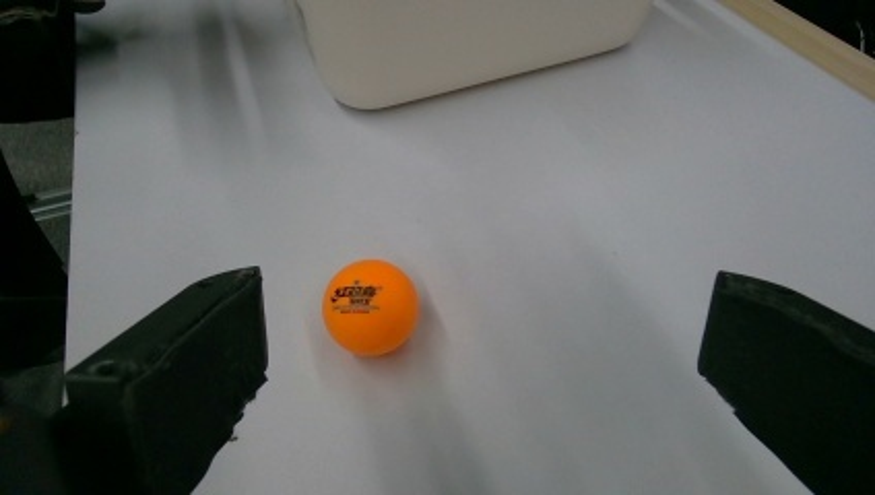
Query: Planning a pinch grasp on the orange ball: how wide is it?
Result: Approximately 0.038 m
